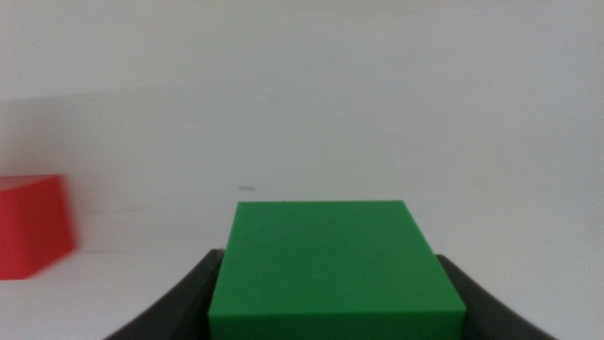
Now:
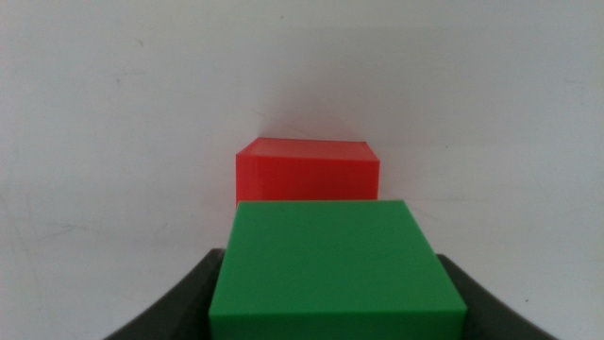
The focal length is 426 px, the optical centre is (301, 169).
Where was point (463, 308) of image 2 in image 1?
on the gripper
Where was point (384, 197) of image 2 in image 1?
[86, 209]
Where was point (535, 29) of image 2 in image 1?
[160, 86]
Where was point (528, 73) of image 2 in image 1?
[163, 115]
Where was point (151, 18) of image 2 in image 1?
out of view
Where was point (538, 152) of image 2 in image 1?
[182, 168]
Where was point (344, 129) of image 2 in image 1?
[48, 164]
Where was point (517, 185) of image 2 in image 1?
[174, 192]
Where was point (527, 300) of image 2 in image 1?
hidden
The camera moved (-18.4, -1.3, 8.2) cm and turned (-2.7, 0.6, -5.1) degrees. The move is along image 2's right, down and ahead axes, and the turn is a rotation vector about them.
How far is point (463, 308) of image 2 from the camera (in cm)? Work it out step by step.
Match in image 1: it moves with the camera, so can't triangulate
Estimated depth ≈ 8.7 cm
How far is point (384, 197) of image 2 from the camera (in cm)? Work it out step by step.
Match in image 1: (86, 209)
Lens distortion: small
Without the rotation = (86, 209) rotated by (2.7, -0.6, 5.1) degrees = (79, 170)
Disparity in x = 79 − 384 = -305 px
Pixels from centre = 79 − 301 = -222 px
Depth = (focal length × move right − pixels from centre × move ahead) / disparity = (426 × (-18.4) − (-222) × 8.2) / (-305) = (-7838.4 − (-1820.4)) / (-305) = -6018 / (-305) = 19.7 cm
